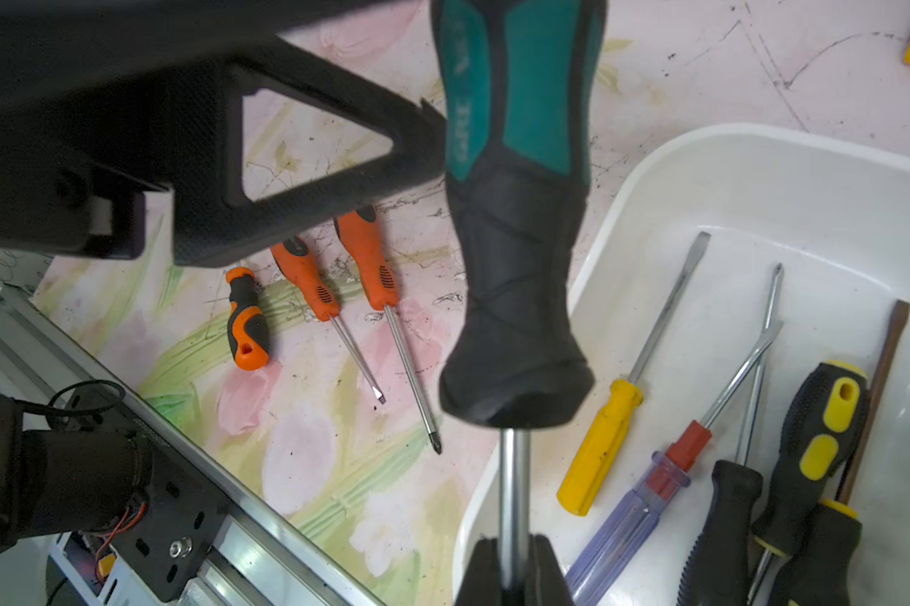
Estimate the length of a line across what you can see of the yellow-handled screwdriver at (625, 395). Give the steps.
Real size ≈ 16.4 cm
Edges: (568, 510), (708, 233)
Size in pixels = √((708 − 568)² + (510 − 233)²) = 310 px
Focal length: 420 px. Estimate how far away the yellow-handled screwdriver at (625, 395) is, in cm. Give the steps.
Distance = focal length × real size / size in pixels = 420 × 16.4 / 310 = 22.2 cm
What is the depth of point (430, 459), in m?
0.261
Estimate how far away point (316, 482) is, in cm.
28.0
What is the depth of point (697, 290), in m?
0.237
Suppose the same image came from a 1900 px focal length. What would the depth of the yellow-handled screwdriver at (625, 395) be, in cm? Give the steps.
Distance = focal length × real size / size in pixels = 1900 × 16.4 / 310 = 100.5 cm
